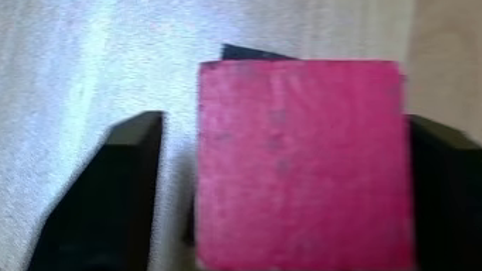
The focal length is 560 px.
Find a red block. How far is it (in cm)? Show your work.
Pixel: (304, 191)
Opposite edges: (198, 167), (409, 167)
Apparent size = 409 - 198 = 211 px
Real size: about 4.2 cm
Depth = focal length * real size / apparent size = 560 * 4.2 / 211 = 11.1 cm
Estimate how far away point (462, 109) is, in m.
0.150
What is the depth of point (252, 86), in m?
0.116
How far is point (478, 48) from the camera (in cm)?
15.3
